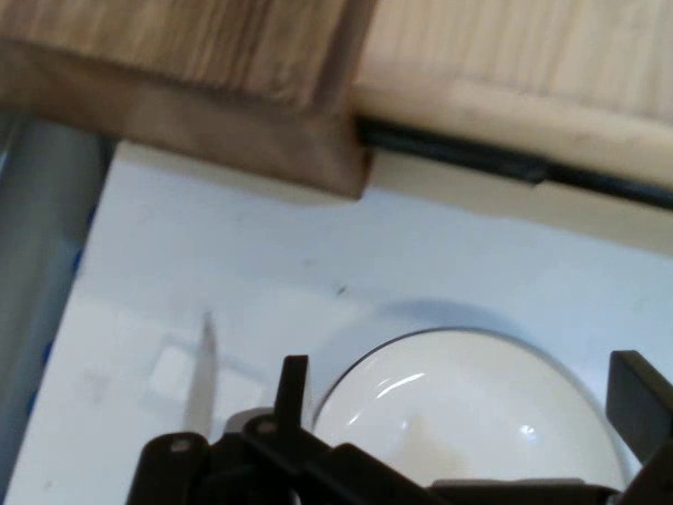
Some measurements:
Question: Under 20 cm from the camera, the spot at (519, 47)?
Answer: No

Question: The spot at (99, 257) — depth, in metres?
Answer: 0.477

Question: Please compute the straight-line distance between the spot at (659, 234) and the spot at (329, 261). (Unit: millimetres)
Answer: 211

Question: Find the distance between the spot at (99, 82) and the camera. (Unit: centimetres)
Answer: 37.9

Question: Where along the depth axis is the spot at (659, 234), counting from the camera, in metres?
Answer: 0.428

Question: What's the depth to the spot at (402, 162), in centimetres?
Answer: 46.4

